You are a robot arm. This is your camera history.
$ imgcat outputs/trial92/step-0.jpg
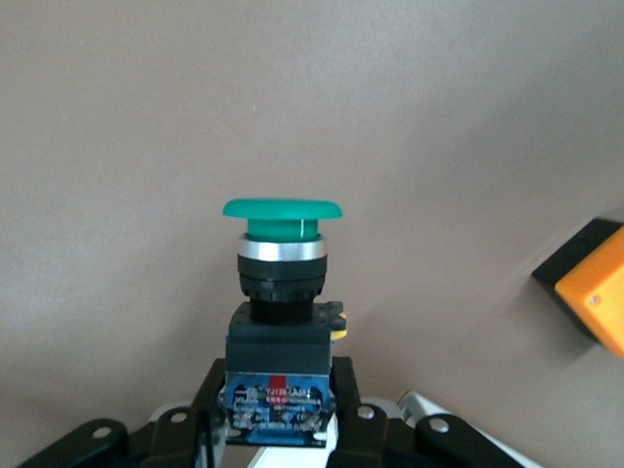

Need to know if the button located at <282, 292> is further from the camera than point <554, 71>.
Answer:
No
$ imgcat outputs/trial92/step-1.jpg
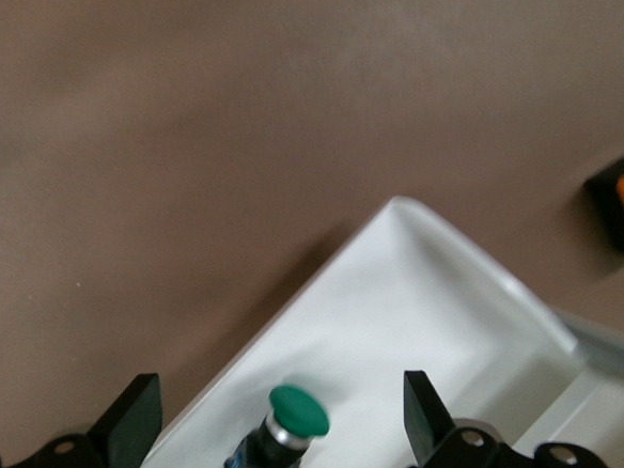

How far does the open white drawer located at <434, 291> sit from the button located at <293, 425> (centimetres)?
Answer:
11.6
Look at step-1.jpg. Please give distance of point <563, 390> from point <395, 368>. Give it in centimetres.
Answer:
9.3
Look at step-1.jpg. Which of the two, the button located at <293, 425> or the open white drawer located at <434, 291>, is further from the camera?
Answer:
open white drawer
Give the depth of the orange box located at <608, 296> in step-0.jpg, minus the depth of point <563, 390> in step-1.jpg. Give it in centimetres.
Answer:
6.5
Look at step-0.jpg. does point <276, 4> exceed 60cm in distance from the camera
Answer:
No
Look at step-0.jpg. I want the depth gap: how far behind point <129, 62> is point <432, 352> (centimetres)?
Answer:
5.6
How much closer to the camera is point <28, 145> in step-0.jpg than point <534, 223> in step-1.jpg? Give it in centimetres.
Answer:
5.2
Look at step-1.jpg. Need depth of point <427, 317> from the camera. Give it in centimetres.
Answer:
26.2
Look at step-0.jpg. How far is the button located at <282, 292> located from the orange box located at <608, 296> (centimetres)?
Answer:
25.8
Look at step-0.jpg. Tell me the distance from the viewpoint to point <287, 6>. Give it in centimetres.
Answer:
29.2
